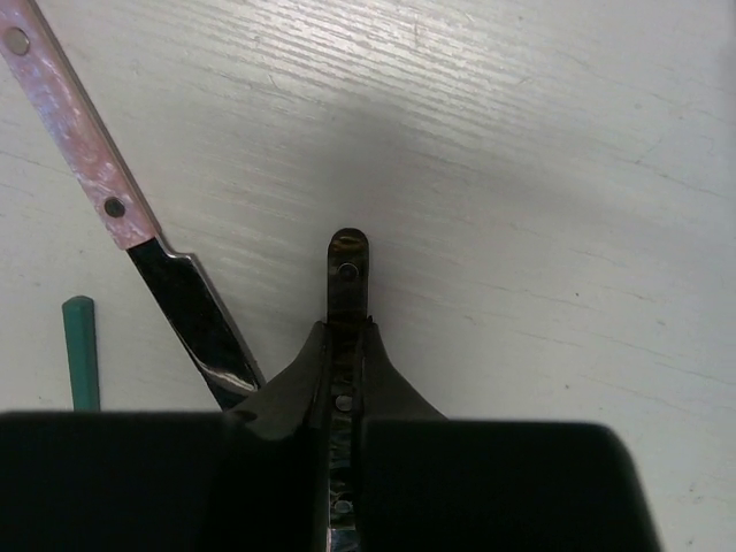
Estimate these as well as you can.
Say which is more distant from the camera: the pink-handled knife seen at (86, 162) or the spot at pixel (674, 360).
the spot at pixel (674, 360)
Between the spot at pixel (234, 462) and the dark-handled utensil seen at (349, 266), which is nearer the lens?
the spot at pixel (234, 462)
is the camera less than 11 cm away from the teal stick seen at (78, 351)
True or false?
false
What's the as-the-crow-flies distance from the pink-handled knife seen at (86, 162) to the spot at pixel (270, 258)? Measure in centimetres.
6.1 cm
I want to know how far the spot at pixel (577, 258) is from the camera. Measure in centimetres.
14.6 cm
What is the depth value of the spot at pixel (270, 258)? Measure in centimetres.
14.4 cm
